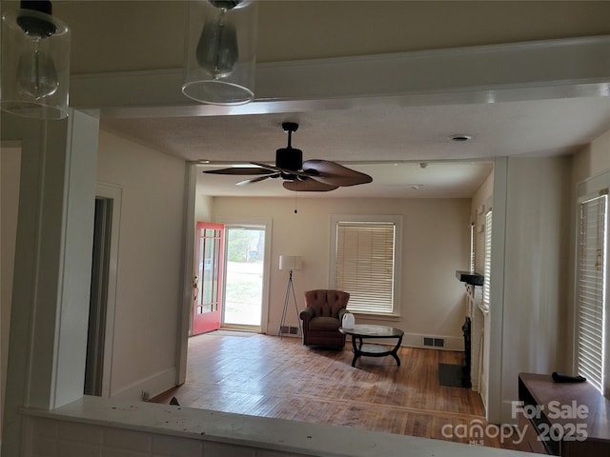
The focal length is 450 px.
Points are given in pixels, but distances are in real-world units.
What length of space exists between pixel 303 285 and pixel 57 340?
22.4ft

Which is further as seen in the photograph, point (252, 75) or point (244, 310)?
point (244, 310)

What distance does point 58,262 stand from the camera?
154cm

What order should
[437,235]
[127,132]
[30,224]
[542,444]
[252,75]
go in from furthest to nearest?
[437,235], [127,132], [542,444], [30,224], [252,75]

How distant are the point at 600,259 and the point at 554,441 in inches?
52.6

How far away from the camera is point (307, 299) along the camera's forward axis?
304 inches

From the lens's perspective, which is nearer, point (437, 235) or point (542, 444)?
point (542, 444)

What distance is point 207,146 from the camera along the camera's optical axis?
4176mm

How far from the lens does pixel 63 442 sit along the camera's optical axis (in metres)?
1.45

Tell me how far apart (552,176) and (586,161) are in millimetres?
510

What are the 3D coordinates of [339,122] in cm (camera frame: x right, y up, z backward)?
(25, 76, -321)

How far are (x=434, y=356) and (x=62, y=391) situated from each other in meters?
6.28

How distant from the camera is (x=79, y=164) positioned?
160 centimetres

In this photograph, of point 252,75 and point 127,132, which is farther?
point 127,132

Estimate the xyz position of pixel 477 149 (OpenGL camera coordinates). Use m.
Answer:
(1.49, 0.69, -3.90)

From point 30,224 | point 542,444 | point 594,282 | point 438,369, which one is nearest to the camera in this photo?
point 30,224

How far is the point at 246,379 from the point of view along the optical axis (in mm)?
5363

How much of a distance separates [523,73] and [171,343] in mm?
4496

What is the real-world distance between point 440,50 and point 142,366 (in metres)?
4.08

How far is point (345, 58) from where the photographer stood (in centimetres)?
138

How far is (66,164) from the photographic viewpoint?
156cm

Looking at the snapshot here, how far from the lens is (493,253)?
4137 mm

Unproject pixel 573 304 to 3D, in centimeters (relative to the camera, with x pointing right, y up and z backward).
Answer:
(223, -63, -375)
